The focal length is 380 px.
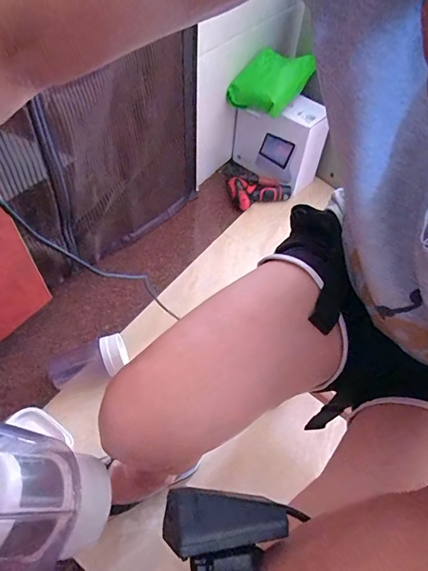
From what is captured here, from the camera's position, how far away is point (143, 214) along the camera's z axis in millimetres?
1087

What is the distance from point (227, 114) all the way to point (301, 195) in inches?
14.36

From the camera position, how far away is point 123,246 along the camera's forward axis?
3.544 ft

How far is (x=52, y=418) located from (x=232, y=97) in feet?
3.255

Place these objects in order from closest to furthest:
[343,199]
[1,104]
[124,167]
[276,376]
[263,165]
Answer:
[1,104] < [276,376] < [343,199] < [124,167] < [263,165]

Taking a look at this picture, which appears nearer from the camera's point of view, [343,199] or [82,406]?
[343,199]

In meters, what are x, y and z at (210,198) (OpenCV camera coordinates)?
(-0.012, -0.278, 1.219)

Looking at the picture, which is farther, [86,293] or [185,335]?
[86,293]

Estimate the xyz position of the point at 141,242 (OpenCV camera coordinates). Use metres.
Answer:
(-0.210, -0.125, 1.106)

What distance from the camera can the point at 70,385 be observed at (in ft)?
2.719

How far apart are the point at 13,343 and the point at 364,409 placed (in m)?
0.784

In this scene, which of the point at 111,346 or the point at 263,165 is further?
the point at 263,165

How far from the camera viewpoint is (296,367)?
0.398 meters

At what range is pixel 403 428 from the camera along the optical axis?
1.233 ft

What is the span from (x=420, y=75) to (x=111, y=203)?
0.801 m

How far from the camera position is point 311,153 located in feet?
3.884

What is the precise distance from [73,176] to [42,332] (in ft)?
1.282

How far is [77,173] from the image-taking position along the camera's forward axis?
760mm

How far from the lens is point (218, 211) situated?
1.191 m

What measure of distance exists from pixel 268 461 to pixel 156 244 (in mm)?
650

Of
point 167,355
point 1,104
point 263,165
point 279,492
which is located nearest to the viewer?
point 1,104

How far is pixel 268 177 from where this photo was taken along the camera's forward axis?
126.6 centimetres

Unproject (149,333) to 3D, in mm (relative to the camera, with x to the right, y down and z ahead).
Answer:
(-160, 120, 951)
